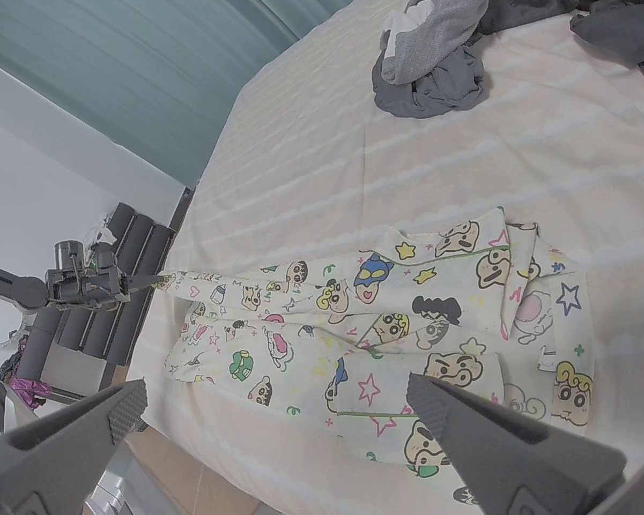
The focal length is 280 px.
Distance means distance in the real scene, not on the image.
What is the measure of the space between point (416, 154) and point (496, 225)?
0.181 meters

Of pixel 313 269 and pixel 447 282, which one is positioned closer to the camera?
pixel 447 282

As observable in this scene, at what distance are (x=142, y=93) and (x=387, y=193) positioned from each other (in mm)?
1987

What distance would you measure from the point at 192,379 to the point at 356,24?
1050 millimetres

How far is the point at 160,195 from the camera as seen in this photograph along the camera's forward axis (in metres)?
2.127

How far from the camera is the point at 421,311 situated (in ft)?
0.810

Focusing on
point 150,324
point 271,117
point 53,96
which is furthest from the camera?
point 53,96

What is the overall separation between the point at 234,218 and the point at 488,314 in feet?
1.817

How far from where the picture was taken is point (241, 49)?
1.279 m

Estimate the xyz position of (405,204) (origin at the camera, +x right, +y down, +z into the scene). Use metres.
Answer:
(0.106, -0.066, 0.348)

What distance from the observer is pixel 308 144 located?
560 millimetres

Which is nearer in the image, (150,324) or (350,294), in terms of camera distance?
(350,294)

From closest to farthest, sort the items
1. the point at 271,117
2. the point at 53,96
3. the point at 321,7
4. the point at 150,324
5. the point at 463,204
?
1. the point at 463,204
2. the point at 150,324
3. the point at 271,117
4. the point at 321,7
5. the point at 53,96

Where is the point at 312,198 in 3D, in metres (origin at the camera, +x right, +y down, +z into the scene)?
(-0.015, -0.100, 0.470)

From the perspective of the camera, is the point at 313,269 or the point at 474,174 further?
the point at 313,269

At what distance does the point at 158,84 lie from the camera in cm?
142.7

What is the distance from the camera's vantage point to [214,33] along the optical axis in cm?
117.7

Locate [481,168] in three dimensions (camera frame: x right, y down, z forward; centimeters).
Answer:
(18.8, -9.9, 29.7)

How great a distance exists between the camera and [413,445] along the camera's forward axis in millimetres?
186

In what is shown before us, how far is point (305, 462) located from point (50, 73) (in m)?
2.593

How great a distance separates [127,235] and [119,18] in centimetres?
156.6

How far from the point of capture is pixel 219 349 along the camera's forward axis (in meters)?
0.409

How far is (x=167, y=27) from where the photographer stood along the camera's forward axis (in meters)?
1.098
